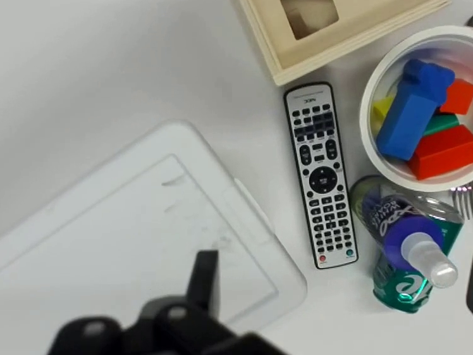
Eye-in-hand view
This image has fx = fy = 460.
Judging from the image, the silver remote located at (x=310, y=99) is about 206 millimeters long.
Looking through the camera, the silver remote located at (x=310, y=99) is about 473 millimeters away.
The silver remote located at (x=310, y=99) is approximately 49 millimeters in width.
